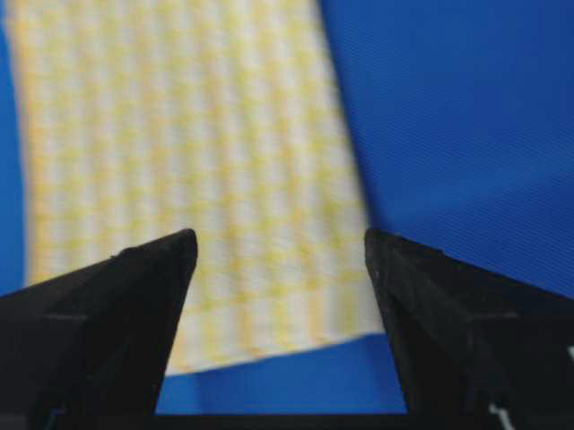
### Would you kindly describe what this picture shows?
A pale yellow and white checked cloth lies flat on a blue surface, with two dark gripper fingers reaching in from the bottom corners.

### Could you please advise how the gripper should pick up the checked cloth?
Pinch an edge gently and lift slowly.

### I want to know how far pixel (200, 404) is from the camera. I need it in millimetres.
217mm.

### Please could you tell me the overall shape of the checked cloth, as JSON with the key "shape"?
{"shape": "rectangular"}

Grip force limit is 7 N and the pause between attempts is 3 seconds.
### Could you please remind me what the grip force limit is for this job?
7 N

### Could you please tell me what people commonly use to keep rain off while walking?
An umbrella

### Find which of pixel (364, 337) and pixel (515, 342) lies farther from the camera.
Pixel (364, 337).

